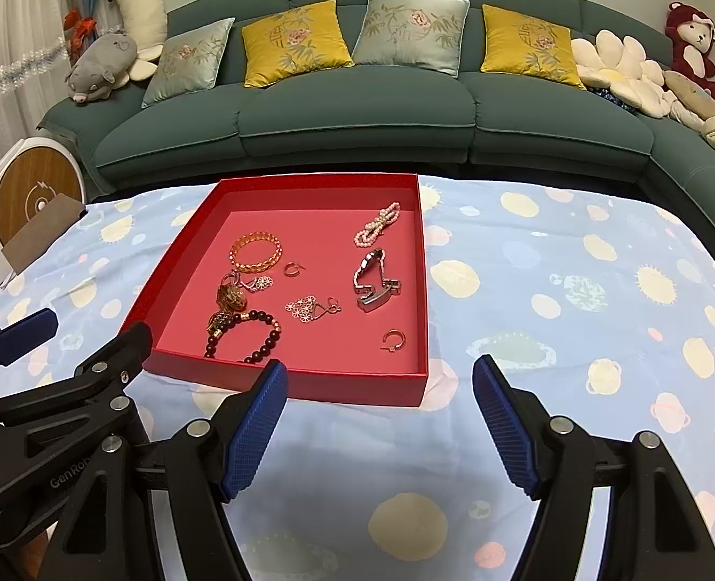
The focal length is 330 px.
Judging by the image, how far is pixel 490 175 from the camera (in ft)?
3.25

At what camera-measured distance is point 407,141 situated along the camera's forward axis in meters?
0.85

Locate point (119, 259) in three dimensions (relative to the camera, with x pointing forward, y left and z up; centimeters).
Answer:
(36.2, 32.7, 3.7)

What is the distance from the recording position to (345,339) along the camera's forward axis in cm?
26.1

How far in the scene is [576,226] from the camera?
33.8cm

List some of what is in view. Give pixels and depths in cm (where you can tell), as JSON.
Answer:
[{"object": "flower pendant", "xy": [310, 308], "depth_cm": 28.4}, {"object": "silver watch", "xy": [374, 283], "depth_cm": 30.1}, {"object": "gold bangle", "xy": [255, 252]}, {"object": "red tray", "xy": [419, 302]}, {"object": "dark bead bracelet", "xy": [245, 333]}]

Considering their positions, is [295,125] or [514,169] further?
[514,169]

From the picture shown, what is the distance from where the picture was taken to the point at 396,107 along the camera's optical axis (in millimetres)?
801

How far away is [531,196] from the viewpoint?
1.262 feet

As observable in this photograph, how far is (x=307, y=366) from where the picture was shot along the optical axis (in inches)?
9.69

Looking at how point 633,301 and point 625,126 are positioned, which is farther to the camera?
point 625,126

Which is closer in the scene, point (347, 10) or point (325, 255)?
point (325, 255)

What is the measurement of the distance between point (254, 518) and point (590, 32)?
193.9 centimetres

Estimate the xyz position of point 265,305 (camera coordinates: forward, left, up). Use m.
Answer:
(0.291, 0.083, -0.014)

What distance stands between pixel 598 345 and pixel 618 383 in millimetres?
41

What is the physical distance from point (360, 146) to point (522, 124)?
1.558 ft

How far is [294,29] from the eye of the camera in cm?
96.4

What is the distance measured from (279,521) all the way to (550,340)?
0.811 feet
